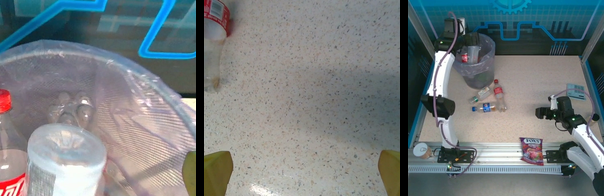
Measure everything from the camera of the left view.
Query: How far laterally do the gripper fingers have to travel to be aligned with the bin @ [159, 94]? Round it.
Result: 9 cm right or so.
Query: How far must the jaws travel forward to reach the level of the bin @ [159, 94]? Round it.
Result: Approximately 12 cm.
